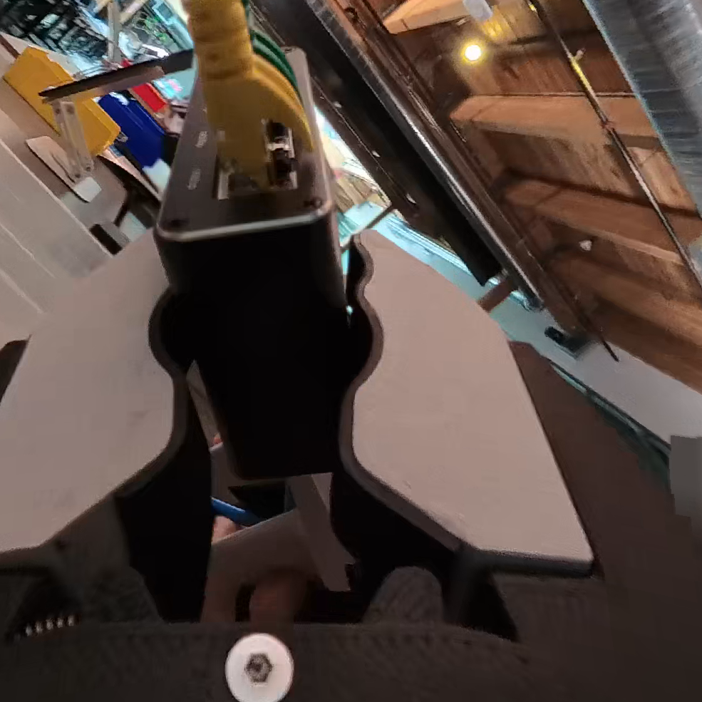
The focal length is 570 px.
Quick one: depth of the black switch at x=252, y=298? Use cm. 9.5 cm
What's farther from the viewpoint: the point at x=123, y=184 or the point at x=537, y=37? the point at x=537, y=37
How far back from the lens is the point at x=700, y=261? Use cm. 362.7 cm
Depth to the point at x=270, y=193, please. Use cm. 9.3 cm
Please estimate how far the point at x=423, y=321 lies from the black switch at x=252, y=298. Use cm. 2.9 cm
More than 8.9 cm between the camera and the point at x=19, y=612? no
Can you tell how far the point at x=633, y=607 is from the camera? Use cm. 6.7 cm
Range to the point at x=423, y=321? Use cm. 9.9 cm
